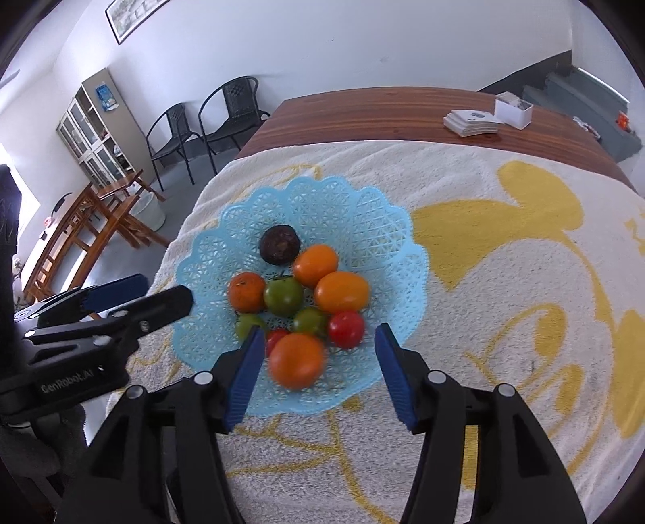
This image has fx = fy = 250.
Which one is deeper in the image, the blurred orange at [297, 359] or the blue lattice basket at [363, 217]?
The blue lattice basket is more distant.
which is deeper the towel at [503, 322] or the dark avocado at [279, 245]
The dark avocado is farther.
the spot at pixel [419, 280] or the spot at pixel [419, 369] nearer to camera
I'd say the spot at pixel [419, 369].
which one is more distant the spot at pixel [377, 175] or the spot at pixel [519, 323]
The spot at pixel [377, 175].
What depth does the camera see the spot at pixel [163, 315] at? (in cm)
Somewhere near 10.9 cm.
